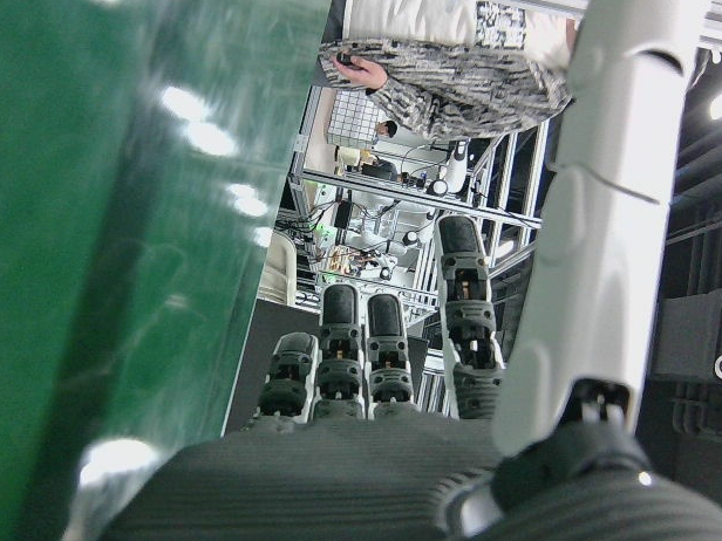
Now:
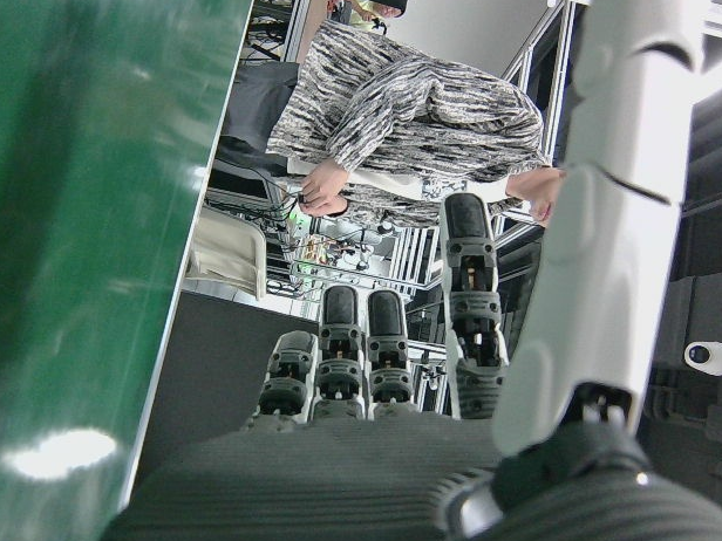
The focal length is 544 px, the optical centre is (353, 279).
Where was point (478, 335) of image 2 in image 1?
moved
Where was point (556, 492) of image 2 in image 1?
on the gripper
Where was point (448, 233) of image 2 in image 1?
moved
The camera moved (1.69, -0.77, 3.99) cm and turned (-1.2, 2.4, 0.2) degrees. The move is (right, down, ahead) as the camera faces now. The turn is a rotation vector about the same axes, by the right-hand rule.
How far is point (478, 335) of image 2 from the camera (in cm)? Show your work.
Same point in image 1: it moved, so can't triangulate
Estimated depth ~ 19.9 cm
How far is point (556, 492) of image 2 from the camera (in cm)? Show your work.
Same point in image 1: it moves with the camera, so can't triangulate
Estimated depth ~ 8.2 cm
